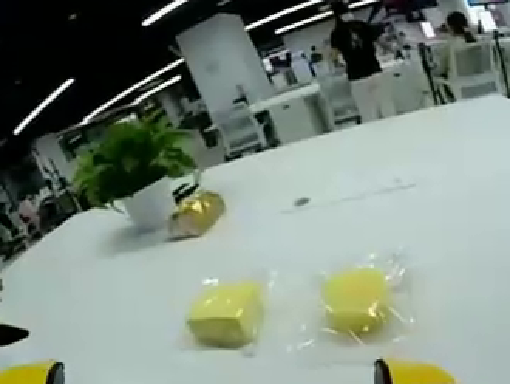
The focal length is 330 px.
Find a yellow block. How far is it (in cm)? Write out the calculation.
Location: (227, 312)
Opposite edges: (187, 321), (264, 312)
Span in pixels = sqrt((264 - 187)^2 + (321 - 312)^2) = 78 px
Actual span ≈ 9.8 cm
Depth = focal length * actual span / span in pixels = 330 * 9.8 / 78 = 41.5 cm
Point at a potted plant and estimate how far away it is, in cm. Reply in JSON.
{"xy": [129, 169], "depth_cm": 80.7}
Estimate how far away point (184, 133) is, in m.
0.934
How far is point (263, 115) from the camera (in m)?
3.398
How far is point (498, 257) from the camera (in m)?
0.285
